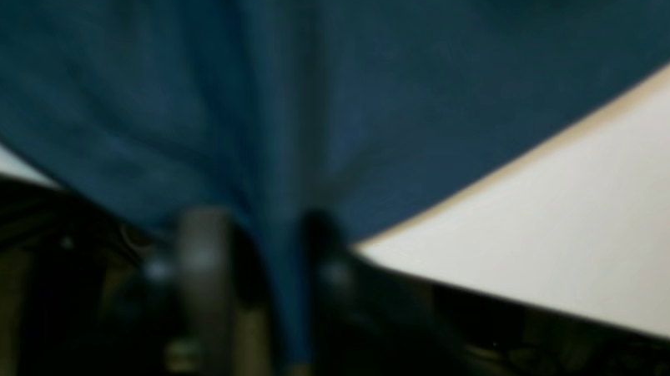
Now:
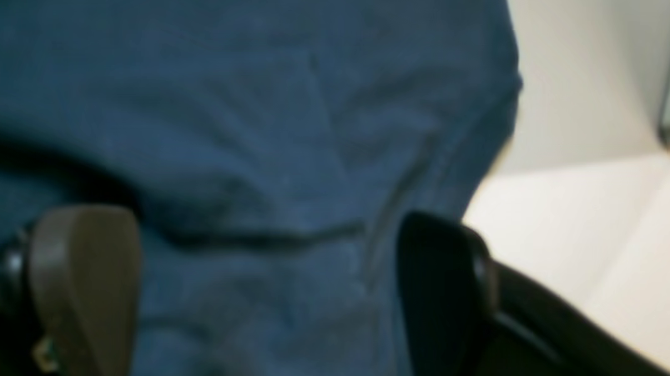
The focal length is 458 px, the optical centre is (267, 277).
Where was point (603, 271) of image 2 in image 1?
out of view
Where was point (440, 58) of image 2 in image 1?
out of view
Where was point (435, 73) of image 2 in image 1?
out of view
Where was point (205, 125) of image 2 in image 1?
out of view
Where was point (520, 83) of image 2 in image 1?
out of view
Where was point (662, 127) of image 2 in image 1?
out of view
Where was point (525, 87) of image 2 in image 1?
out of view
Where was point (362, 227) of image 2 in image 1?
out of view
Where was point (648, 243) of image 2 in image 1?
out of view
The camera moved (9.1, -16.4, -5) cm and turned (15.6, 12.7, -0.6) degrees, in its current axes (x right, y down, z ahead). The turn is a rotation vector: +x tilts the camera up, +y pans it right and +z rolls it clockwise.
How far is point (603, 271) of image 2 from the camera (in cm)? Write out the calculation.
Match in image 1: out of view, so can't triangulate
Depth ≈ 25.6 cm
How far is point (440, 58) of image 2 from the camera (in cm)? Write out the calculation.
Match in image 1: out of view, so can't triangulate
Depth ≈ 21.8 cm
